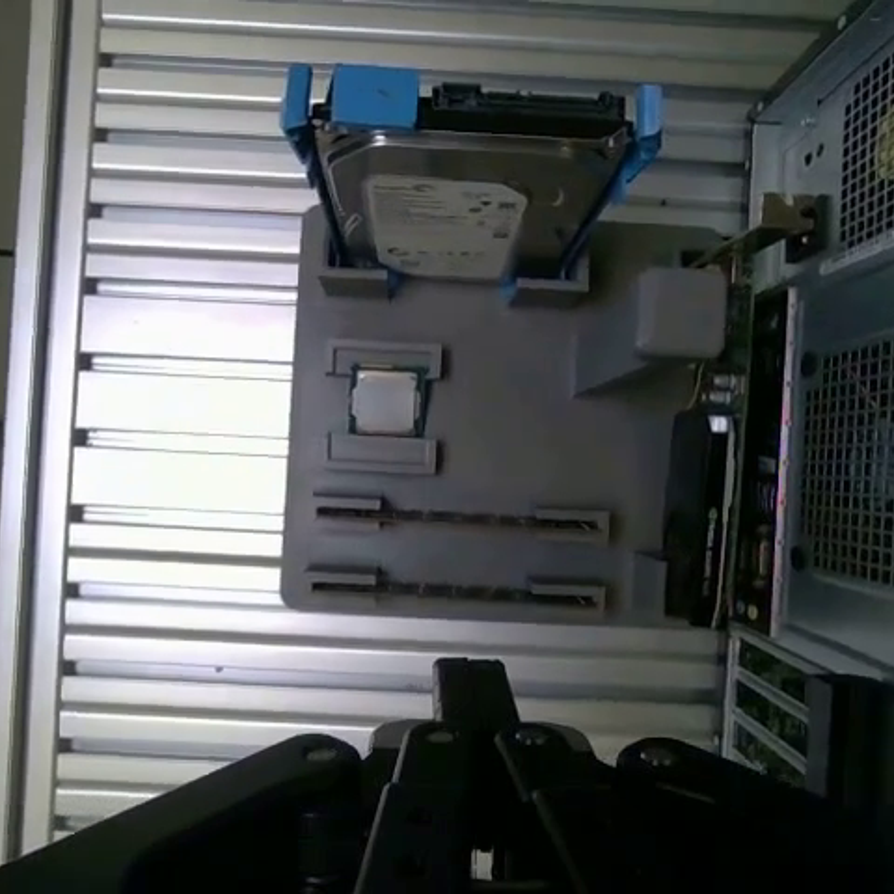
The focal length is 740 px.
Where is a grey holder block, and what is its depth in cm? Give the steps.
Location: (667, 325)
Edges: (634, 282), (659, 370)
Span in pixels = sqrt((659 - 634)**2 + (370 - 282)**2) = 91 px
Physical span ~ 3.1 cm
Distance = focal length * physical span / span in pixels = 740 * 3.1 / 91 = 25.2 cm
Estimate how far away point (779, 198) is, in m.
0.26
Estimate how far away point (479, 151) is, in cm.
23.2
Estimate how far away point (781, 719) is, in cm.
31.6
